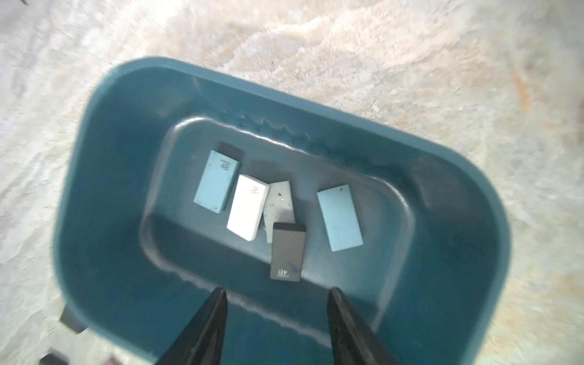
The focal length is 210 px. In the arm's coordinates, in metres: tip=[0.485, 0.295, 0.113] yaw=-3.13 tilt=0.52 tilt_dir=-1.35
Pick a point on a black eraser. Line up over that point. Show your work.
Black eraser: pixel (288, 251)
Spot straight below the gripper: (290, 257)
Error right in the image ≈ -0.001 m
Error up in the image ≈ 0.005 m
Image right, in the arm's axes = (cos(yaw), sin(yaw)) = (cos(-3.13), sin(-3.13)) = (-1.000, -0.012)
Image up, in the arm's axes = (-sin(yaw), cos(yaw)) = (0.012, -1.000)
Move = error right · image right + error up · image up = -0.001 · (-1.000, -0.012) + 0.005 · (0.012, -1.000) = (0.001, -0.005) m
New position = tip + move = (0.485, 0.295) + (0.001, -0.005) = (0.486, 0.290) m
Distance to move = √(0.001² + (-0.005)²) = 0.005 m
Lined up before moving (within 0.02 m)? 0.005 < 0.02, so yes
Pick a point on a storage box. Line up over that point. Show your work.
Storage box: pixel (126, 95)
Spot straight below the gripper: (290, 257)
Error right in the image ≈ -0.104 m
Error up in the image ≈ 0.105 m
Image right, in the arm's axes = (cos(yaw), sin(yaw)) = (cos(-3.13), sin(-3.13)) = (-1.000, -0.012)
Image up, in the arm's axes = (-sin(yaw), cos(yaw)) = (0.012, -1.000)
Move = error right · image right + error up · image up = -0.104 · (-1.000, -0.012) + 0.105 · (0.012, -1.000) = (0.105, -0.104) m
New position = tip + move = (0.485, 0.295) + (0.105, -0.104) = (0.590, 0.191) m
Distance to move = √(0.105² + (-0.104)²) = 0.148 m
Lined up before moving (within 0.02 m)? 0.148 ≥ 0.02, so no
